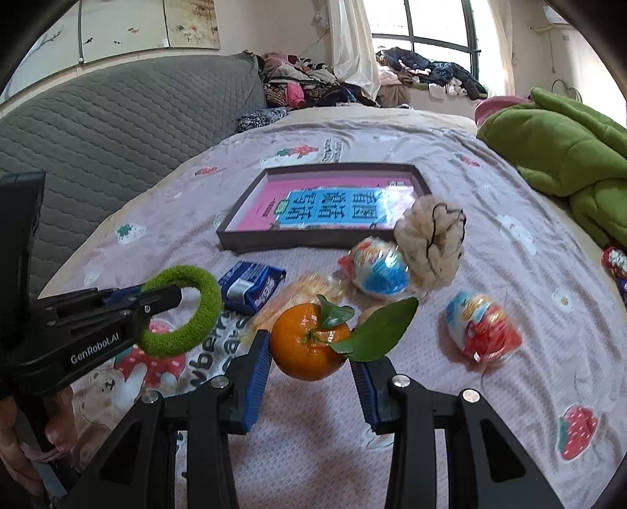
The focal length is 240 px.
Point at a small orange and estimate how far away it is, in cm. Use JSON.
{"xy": [299, 351], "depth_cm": 9.9}
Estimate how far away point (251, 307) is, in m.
0.22
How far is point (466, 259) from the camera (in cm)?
24.8
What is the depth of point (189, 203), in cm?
45.1
